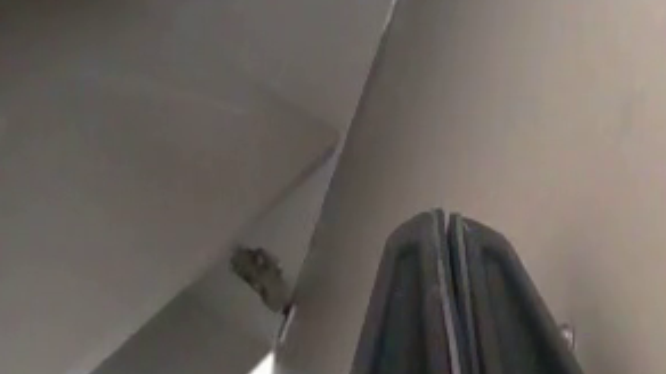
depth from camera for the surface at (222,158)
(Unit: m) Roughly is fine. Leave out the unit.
0.50
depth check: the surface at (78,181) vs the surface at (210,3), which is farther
surface at (210,3)
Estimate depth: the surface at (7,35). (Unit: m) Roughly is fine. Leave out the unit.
0.51
